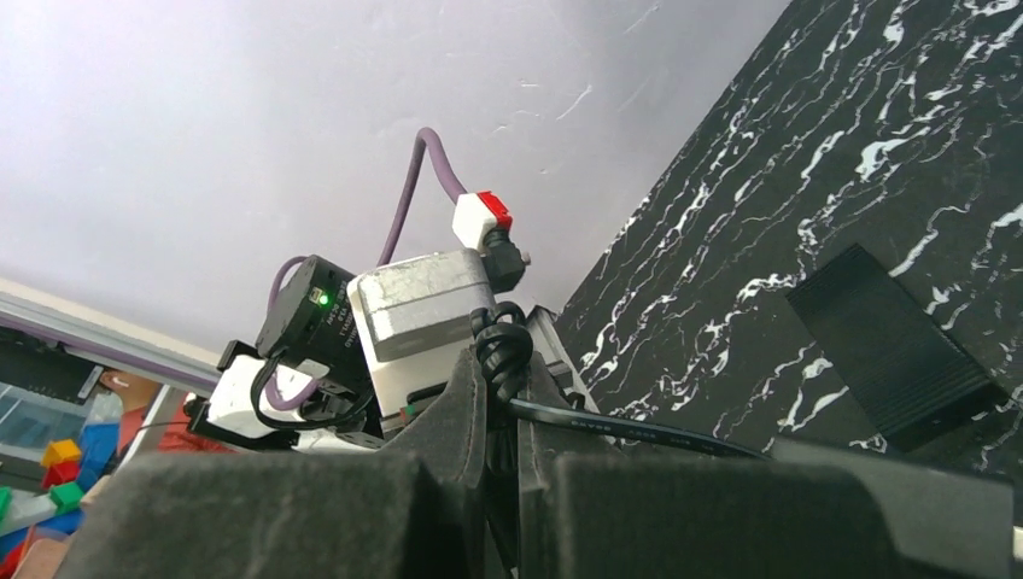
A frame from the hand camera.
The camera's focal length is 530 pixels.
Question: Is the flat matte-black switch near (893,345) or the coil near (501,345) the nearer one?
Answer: coil

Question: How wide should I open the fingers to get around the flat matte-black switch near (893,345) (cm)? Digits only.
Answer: 6.9

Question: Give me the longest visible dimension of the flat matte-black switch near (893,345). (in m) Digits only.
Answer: 0.139

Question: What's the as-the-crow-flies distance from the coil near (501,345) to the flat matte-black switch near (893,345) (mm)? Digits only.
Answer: 338

